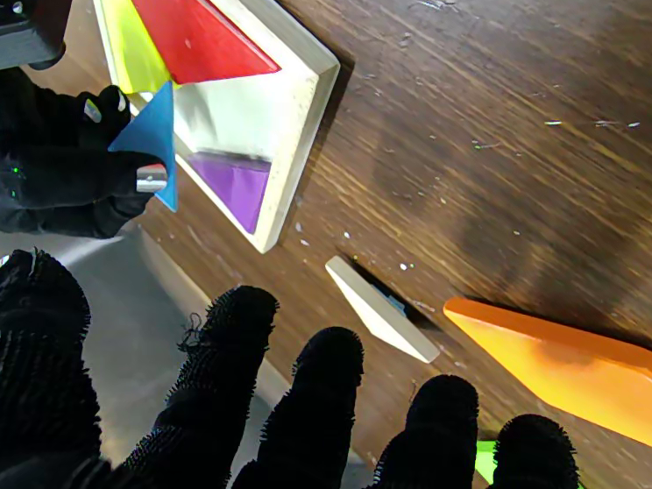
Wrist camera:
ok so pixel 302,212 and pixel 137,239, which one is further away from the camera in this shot Pixel 137,239
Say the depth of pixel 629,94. About 11.3 cm
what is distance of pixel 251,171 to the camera About 24.5 cm
